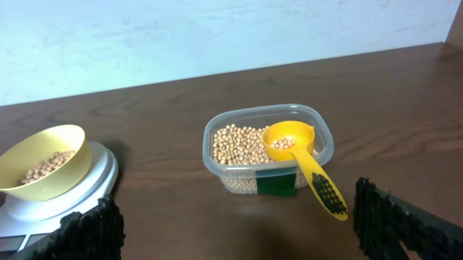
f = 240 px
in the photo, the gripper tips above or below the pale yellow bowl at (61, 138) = Below.
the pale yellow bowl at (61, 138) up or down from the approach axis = Down.
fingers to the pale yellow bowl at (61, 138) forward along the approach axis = 25.2 cm.
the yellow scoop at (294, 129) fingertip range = 24.1 cm.
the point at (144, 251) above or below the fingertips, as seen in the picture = Below.
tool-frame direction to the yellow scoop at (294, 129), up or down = Down.
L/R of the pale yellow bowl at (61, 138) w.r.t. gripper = Left.
